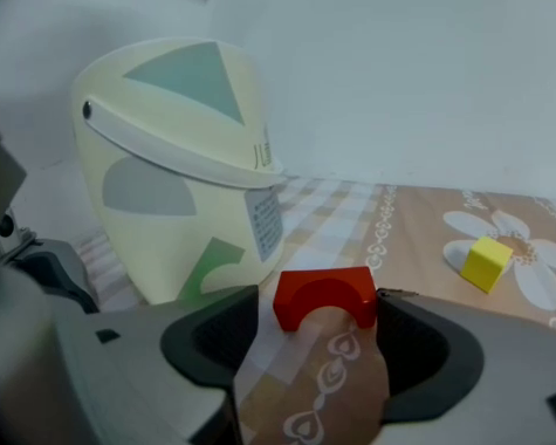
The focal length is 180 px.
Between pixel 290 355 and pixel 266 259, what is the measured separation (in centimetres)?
8.0

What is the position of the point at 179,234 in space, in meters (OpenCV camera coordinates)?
(-0.063, 0.009, 0.111)

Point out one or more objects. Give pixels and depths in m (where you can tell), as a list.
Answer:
- yellow block [486,262]
- red arch block [323,296]: 0.116 m

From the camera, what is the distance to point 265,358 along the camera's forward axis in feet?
0.329

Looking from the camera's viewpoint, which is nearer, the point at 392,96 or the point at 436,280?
the point at 436,280

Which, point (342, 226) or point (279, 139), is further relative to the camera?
point (279, 139)

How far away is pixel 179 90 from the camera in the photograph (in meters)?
0.081

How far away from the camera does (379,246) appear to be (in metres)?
0.165

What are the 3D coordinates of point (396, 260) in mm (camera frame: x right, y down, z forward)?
(109, 39, 142)

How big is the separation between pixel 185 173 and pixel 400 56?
1.301 feet

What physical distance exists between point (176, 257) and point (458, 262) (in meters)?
0.233

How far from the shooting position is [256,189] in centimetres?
13.7

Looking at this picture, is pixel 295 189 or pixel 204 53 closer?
pixel 204 53

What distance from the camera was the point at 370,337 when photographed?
0.307 ft

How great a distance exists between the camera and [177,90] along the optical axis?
0.080 m

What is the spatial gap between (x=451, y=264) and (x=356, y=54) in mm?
397

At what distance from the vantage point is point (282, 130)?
42.0 cm

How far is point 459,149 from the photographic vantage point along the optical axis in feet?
0.667
